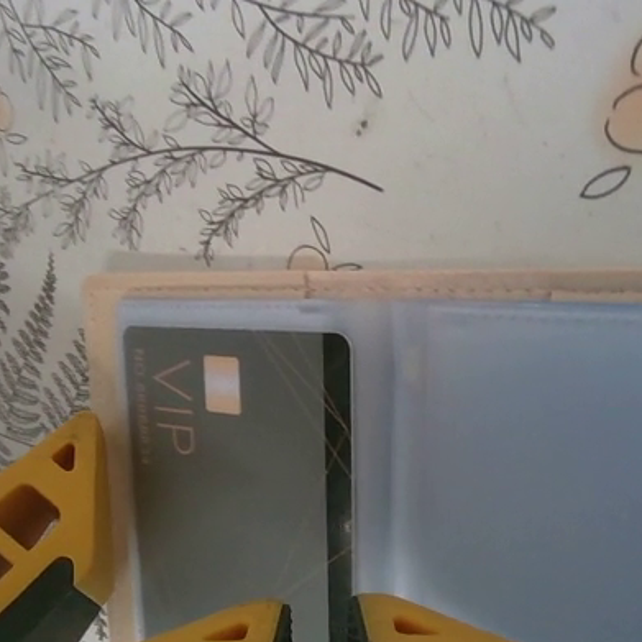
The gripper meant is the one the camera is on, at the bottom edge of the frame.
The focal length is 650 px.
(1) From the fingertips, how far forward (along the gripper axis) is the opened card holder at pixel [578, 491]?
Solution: The opened card holder at pixel [578, 491] lies ahead of the gripper tips, along the gripper axis, by 0.010 m.
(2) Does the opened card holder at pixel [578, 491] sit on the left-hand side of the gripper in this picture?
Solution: No.
